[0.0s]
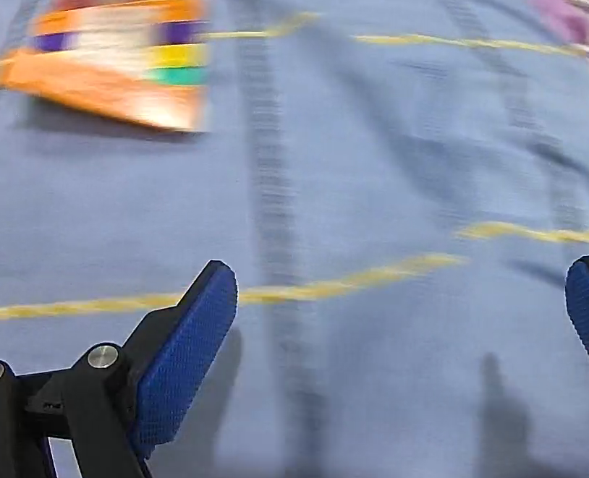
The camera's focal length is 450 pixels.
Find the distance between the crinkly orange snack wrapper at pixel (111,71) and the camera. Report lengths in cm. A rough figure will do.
19
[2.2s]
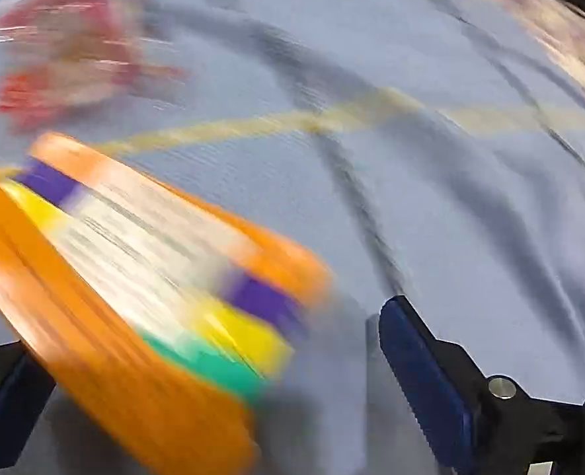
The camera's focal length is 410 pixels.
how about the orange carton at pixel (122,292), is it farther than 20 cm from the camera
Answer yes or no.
No.
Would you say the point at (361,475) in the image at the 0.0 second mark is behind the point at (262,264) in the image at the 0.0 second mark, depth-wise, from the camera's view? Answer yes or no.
No.
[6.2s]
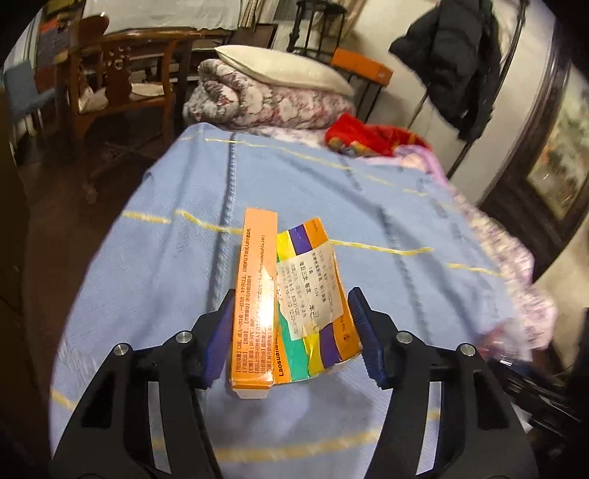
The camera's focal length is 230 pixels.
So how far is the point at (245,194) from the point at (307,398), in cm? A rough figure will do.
18
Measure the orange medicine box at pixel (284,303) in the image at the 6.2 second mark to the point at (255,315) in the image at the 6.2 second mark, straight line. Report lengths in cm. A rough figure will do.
2
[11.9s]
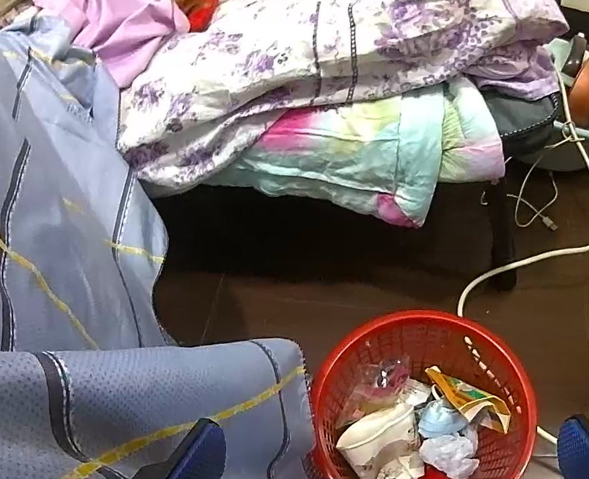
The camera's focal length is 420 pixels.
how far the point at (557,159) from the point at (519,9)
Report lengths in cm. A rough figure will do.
44
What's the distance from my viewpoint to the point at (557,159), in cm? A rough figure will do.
62
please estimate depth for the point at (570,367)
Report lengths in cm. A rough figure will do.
47
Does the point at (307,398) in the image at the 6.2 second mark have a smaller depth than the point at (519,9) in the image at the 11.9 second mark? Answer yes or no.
Yes.
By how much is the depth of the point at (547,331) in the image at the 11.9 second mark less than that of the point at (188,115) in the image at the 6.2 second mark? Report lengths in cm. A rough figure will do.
38
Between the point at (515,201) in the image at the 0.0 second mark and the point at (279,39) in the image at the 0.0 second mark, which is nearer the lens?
point at (515,201) in the image at the 0.0 second mark
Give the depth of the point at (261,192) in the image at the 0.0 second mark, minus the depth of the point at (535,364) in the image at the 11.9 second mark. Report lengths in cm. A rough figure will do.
-30
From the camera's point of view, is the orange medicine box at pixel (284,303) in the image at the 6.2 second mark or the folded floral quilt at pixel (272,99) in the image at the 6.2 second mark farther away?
folded floral quilt
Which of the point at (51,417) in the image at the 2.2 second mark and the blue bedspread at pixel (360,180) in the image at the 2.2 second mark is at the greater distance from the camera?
blue bedspread at pixel (360,180) in the image at the 2.2 second mark
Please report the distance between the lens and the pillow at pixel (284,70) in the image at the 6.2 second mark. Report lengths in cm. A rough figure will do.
74
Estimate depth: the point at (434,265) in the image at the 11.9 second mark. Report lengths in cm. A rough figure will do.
62
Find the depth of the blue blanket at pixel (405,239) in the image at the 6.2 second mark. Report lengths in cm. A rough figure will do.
23
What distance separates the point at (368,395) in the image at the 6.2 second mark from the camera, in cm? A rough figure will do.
11
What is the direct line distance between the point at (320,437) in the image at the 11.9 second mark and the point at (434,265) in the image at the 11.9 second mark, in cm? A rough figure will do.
37
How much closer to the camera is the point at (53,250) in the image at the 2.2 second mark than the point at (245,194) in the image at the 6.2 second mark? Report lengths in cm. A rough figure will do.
13
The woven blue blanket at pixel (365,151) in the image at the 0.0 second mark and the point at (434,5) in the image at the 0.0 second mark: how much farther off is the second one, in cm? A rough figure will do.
7
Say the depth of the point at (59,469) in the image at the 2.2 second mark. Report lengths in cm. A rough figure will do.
9
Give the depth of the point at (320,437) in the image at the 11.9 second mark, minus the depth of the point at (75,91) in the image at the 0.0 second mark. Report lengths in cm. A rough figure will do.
15
